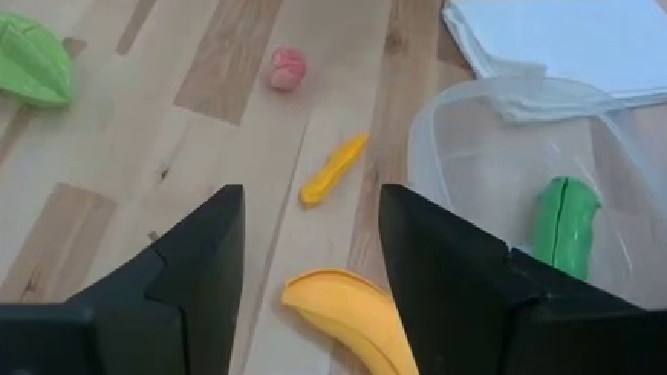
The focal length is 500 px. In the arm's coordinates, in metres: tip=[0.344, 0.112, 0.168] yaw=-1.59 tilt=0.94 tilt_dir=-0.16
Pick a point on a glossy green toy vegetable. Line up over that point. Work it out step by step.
Glossy green toy vegetable: pixel (568, 199)
Spot straight below the gripper: (218, 337)
Offset right in the picture ≈ 0.213 m
Offset up in the picture ≈ 0.083 m
Picture right, in the arm's axes = (cos(yaw), sin(yaw)) = (cos(-1.59), sin(-1.59)) = (-0.019, -1.000)
Picture up, in the arm's axes = (-sin(yaw), cos(yaw)) = (1.000, -0.019)
Move = offset right × picture right + offset up × picture up = 0.213 × (-0.019, -1.000) + 0.083 × (1.000, -0.019) = (0.079, -0.215) m
New position = tip + move = (0.344, 0.112) + (0.079, -0.215) = (0.423, -0.103) m
Length of the move = √(0.079² + (-0.215)²) = 0.229 m
Lined up already (within 0.02 m)? 0.229 ≥ 0.02, so no
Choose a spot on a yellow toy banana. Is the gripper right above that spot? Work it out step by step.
Yellow toy banana: pixel (334, 297)
Spot straight below the gripper: (218, 337)
Offset right in the picture ≈ 0.057 m
Offset up in the picture ≈ 0.018 m
Picture right, in the arm's axes = (cos(yaw), sin(yaw)) = (cos(-1.59), sin(-1.59)) = (-0.019, -1.000)
Picture up, in the arm's axes = (-sin(yaw), cos(yaw)) = (1.000, -0.019)
Move = offset right × picture right + offset up × picture up = 0.057 × (-0.019, -1.000) + 0.018 × (1.000, -0.019) = (0.017, -0.057) m
New position = tip + move = (0.344, 0.112) + (0.017, -0.057) = (0.361, 0.055) m
Length of the move = √(0.017² + (-0.057)²) = 0.059 m
Lined up (within 0.02 m)? 0.059 ≥ 0.02, so no
